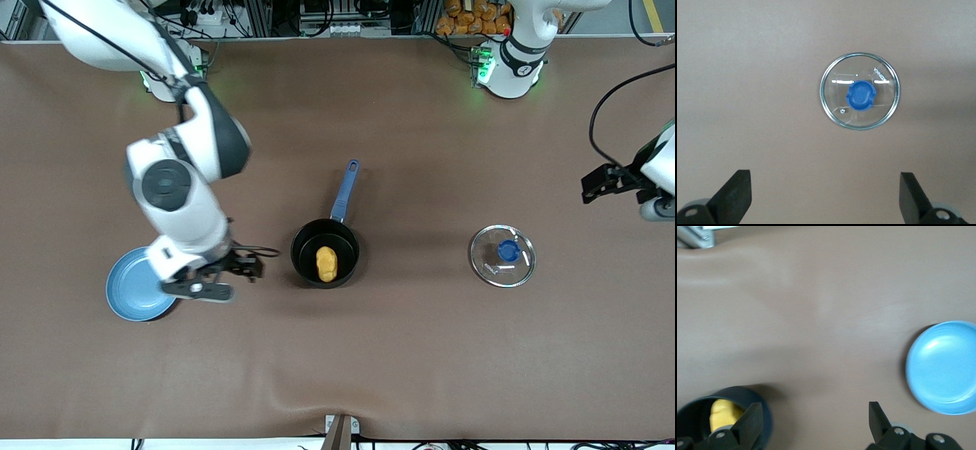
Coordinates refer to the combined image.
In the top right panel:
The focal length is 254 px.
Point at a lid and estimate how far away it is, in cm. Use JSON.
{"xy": [859, 90], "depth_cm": 50.4}
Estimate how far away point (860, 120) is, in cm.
56.7
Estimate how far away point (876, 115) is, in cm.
56.4
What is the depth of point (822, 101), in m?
0.558
